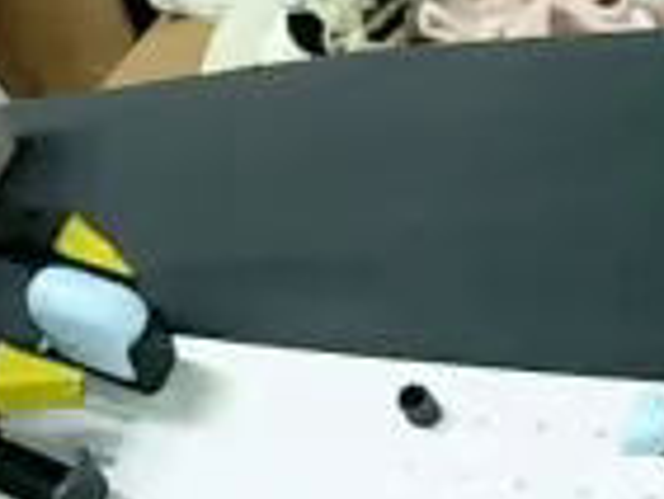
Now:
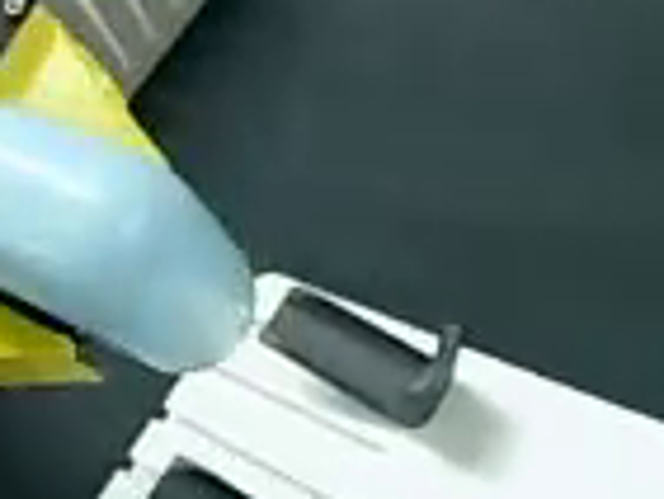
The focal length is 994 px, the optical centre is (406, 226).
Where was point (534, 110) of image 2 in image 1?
[238, 176]
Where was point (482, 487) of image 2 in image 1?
[203, 423]
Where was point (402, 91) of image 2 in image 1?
[150, 186]
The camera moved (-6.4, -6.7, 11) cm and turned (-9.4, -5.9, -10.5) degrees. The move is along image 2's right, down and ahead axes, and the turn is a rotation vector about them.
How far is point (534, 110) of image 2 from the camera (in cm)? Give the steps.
Match in image 1: (238, 176)
Lens distortion: small
With the camera's turn undone = (238, 176) rotated by (9.4, 5.9, 10.5) degrees = (366, -9)
Shift in x = 366 − 534 = -168 px
Pixels from centre = 366 − 406 = -40 px
Depth = (focal length × move right − pixels from centre × move ahead) / shift = (994 × (-6.4) − (-40) × 11) / (-168) = (-6361.6 − (-440)) / (-168) = -5921.6 / (-168) = 35.2 cm
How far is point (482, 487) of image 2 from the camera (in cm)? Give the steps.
Match in image 1: (203, 423)
Lens distortion: too large to triangulate
Depth by eye ≈ 25.8 cm
